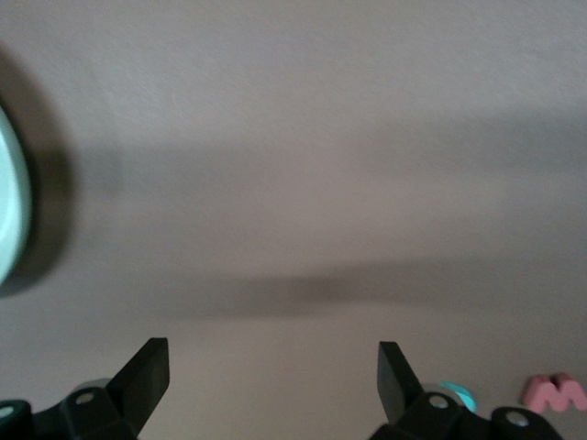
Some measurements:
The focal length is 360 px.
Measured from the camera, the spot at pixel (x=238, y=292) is 243 mm away.
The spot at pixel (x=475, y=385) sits 244 mm from the camera.
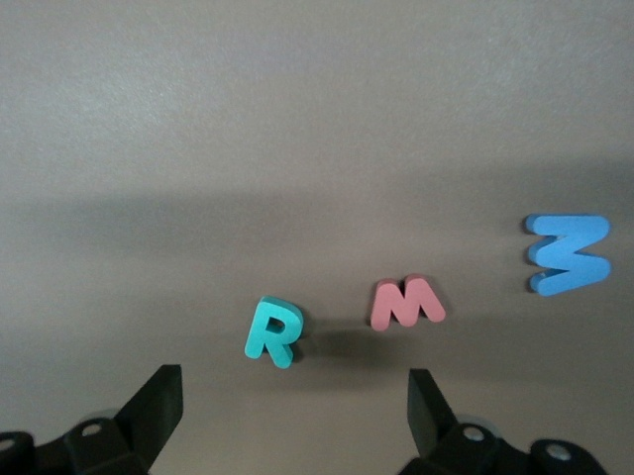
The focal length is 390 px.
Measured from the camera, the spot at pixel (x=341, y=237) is 188 mm away.
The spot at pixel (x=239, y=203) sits 189 mm from the camera.
